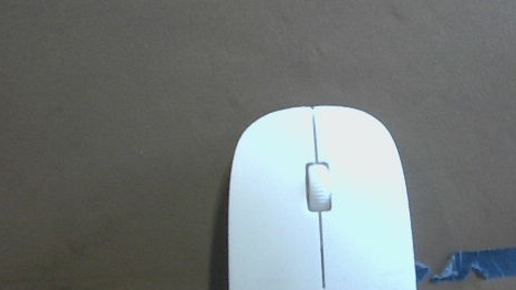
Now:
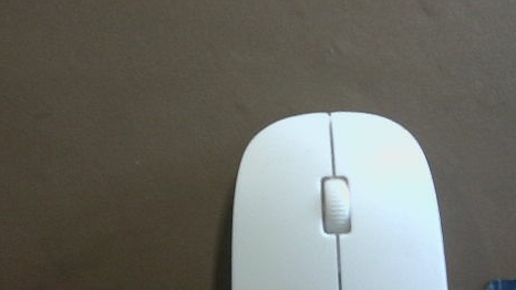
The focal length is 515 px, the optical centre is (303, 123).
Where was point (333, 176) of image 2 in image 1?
[316, 162]
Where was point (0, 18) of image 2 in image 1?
[13, 22]
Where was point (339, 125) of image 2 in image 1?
[321, 117]
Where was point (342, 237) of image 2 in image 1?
[324, 214]
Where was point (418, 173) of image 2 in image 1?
[388, 159]
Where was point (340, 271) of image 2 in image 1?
[322, 243]
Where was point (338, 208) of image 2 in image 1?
[320, 189]
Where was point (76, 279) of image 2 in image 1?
[88, 256]
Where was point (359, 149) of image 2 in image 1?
[338, 139]
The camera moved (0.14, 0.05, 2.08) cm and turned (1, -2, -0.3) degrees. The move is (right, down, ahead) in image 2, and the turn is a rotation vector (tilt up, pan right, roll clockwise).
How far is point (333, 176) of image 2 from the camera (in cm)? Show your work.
In image 1: (316, 162)
Lens distortion: small
Corrected for the turn = (316, 162) rotated by (-1, 2, 0.3) degrees = (334, 171)
Parallax in y = 171 − 176 = -5 px, too small to triangulate
Depth ≈ 13.8 cm
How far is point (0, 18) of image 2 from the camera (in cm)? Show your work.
In image 1: (13, 22)
Lens distortion: small
Corrected for the turn = (13, 22) rotated by (-1, 2, 0.3) degrees = (38, 32)
Parallax in x = 38 − 0 = 38 px
Pixels from centre = 38 − 303 = -265 px
Depth = (focal length × move right − pixels from centre × move ahead) / parallax = (515 × 0.14 − (-265) × 2.08) / 38 = (72.1 − (-551.2)) / 38 = 623.3 / 38 = 16.4 cm
